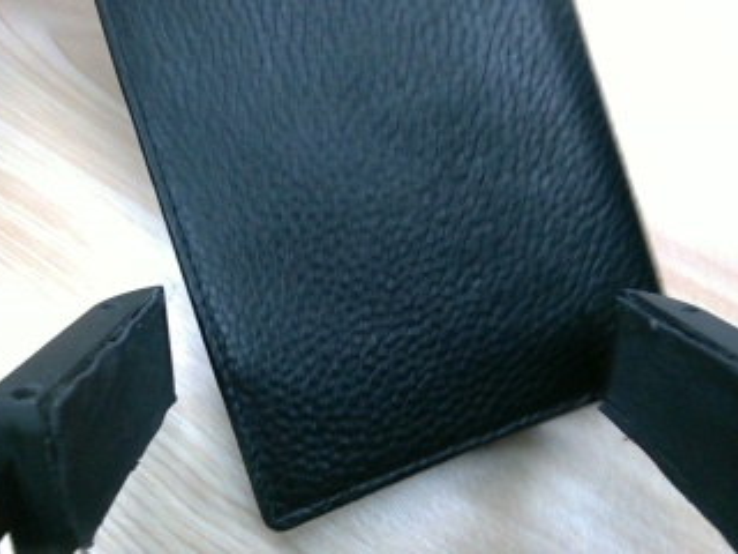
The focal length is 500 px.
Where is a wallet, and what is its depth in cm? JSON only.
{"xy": [374, 135], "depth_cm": 9.8}
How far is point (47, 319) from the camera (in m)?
0.118
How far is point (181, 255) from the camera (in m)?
0.092
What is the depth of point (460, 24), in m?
0.102
